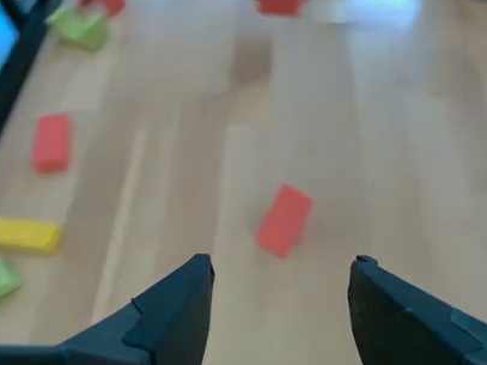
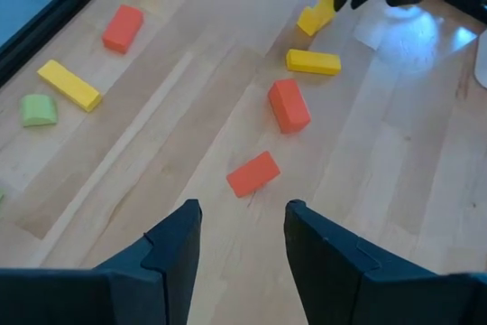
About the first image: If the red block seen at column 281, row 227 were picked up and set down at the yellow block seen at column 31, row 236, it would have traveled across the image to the left.
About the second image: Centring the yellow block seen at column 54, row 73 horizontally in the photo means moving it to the right.
